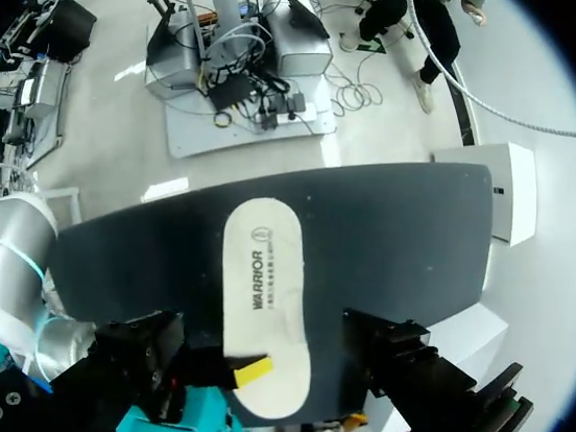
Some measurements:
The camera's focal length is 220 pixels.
**Question:** When the insole and the shoe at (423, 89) are slid together sideways, which edge of the shoe makes contact, left or right?
Options: right | left
**Answer:** left

**Question:** To centre the shoe in the shot, which way should the camera pan, right or left?
Options: right | left
**Answer:** right

